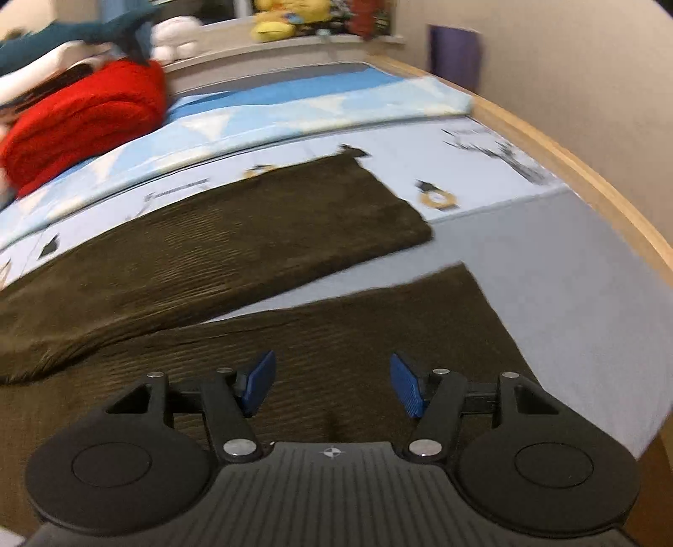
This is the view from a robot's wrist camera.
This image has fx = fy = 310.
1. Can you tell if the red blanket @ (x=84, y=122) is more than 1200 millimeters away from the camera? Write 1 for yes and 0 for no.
0
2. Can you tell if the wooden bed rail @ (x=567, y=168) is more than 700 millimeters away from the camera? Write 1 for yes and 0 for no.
0
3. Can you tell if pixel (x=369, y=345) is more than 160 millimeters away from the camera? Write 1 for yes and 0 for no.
1
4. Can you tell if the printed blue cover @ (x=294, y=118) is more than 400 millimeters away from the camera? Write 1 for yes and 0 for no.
1
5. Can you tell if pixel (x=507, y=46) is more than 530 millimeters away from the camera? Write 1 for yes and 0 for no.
1
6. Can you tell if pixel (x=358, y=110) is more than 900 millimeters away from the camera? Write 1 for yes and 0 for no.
0
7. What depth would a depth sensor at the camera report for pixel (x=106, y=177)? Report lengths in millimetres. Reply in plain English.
Seen from the camera, pixel (x=106, y=177) lies at a depth of 565 millimeters.
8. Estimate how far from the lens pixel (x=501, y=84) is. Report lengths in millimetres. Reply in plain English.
In this image, the depth of pixel (x=501, y=84) is roughly 888 millimeters.
